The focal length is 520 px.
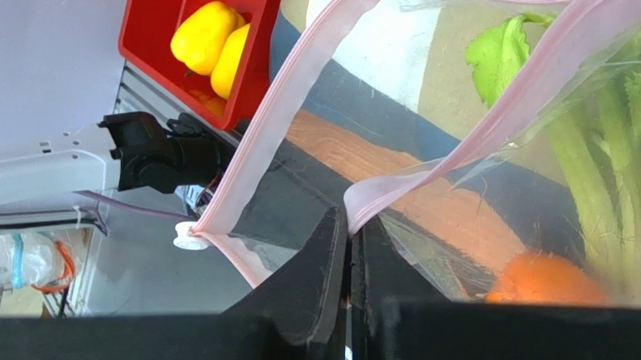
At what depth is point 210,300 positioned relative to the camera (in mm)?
735

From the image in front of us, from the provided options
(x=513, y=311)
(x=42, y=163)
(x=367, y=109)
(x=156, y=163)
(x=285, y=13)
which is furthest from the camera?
(x=156, y=163)

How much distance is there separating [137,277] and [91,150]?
14.29 inches

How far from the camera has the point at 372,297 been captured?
0.280ft

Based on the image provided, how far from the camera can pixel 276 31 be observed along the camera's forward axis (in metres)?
0.507

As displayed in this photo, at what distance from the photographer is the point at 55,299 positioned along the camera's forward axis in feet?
3.688

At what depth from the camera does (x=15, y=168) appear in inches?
21.23

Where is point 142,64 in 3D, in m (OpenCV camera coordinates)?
(-0.236, -0.155, 0.703)

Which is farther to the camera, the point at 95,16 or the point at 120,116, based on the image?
the point at 95,16

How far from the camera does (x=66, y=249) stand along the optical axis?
0.947m

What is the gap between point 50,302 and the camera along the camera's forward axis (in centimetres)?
114.3

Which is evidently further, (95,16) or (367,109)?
(95,16)

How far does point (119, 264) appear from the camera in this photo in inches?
36.31

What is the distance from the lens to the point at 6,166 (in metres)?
0.535

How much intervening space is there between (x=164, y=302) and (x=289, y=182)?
33.9 centimetres

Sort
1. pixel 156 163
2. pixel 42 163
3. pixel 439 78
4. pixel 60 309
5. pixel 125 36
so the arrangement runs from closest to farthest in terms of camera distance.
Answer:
1. pixel 439 78
2. pixel 42 163
3. pixel 156 163
4. pixel 125 36
5. pixel 60 309

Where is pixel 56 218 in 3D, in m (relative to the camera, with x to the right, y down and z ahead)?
(-0.453, 0.064, 0.926)

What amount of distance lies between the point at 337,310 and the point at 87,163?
1.806 feet

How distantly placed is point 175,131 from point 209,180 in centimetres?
9.4

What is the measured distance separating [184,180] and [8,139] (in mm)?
357

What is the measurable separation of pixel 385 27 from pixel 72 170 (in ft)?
1.298

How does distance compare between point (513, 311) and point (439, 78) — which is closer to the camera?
point (513, 311)

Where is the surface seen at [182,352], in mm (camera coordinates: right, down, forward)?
(-9, 11, 34)
